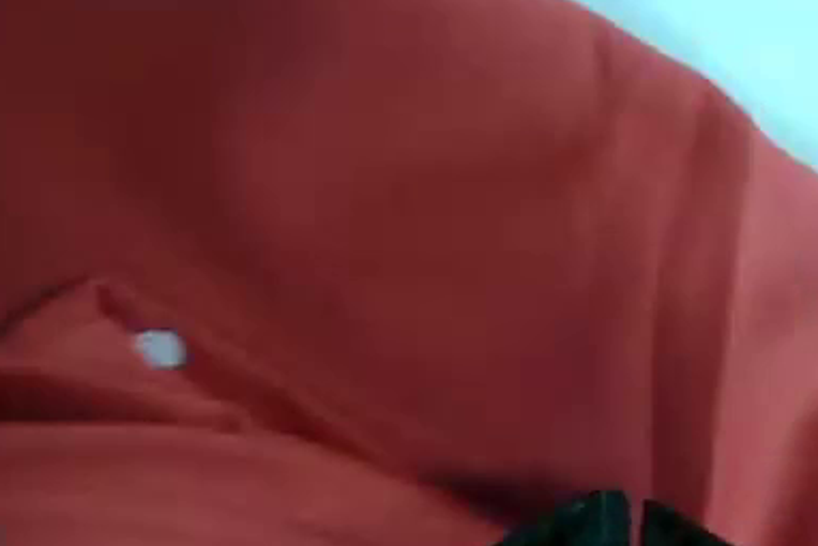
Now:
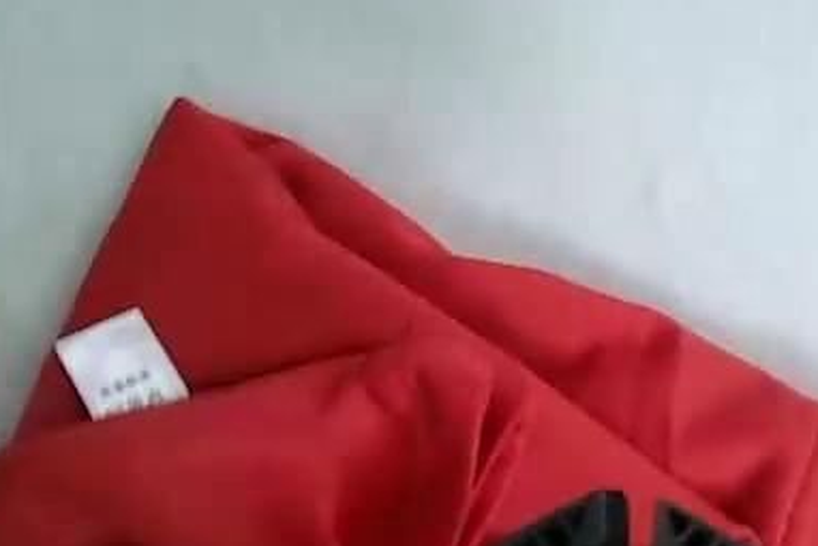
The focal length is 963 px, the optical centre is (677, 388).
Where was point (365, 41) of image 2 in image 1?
out of view
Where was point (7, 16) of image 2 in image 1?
out of view
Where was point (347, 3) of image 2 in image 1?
out of view
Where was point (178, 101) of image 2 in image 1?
out of view
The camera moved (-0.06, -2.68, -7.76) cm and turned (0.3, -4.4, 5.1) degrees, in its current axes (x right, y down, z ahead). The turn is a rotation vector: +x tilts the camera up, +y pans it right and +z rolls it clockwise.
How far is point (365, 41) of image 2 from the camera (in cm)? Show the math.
Same point in image 1: out of view, so can't triangulate
Depth by eye ≈ 18.9 cm
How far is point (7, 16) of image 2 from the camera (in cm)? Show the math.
Same point in image 1: out of view, so can't triangulate
Depth by eye ≈ 18.5 cm
